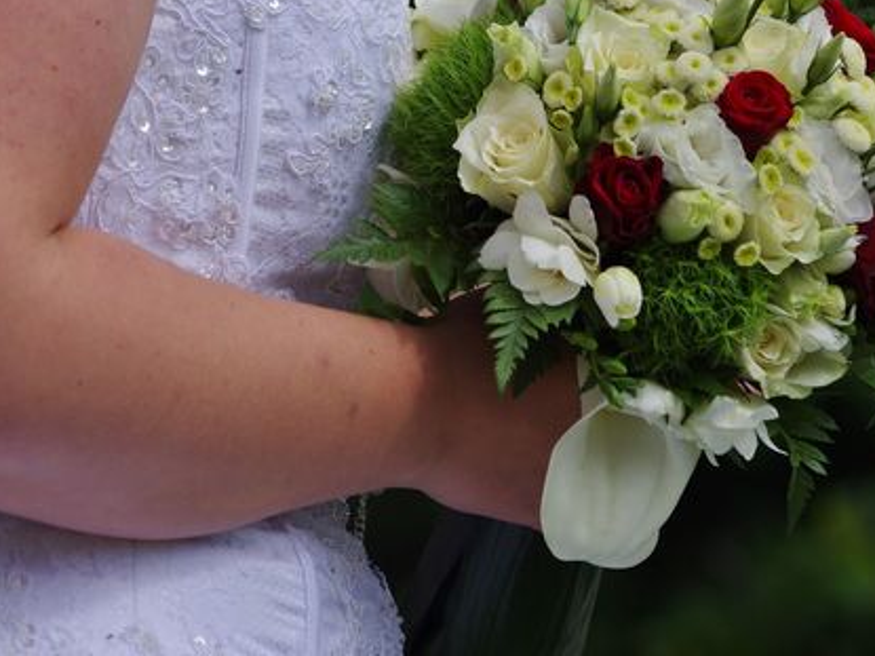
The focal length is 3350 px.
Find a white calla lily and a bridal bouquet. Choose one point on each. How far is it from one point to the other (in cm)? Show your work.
White calla lily: at (612, 486), depth ~ 135.0 cm
Bridal bouquet: at (673, 205), depth ~ 133.4 cm
Difference across the image ~ 11.6 cm
Depth difference = 135.0 - 133.4 = 1.6 cm
Straight-line distance = sqrt(difference across the image**2 + depth difference**2) = sqrt(11.6**2 + 1.6**2) = 11.7 cm
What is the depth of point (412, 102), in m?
1.39
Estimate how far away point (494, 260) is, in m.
1.34
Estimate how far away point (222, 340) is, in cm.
123.0
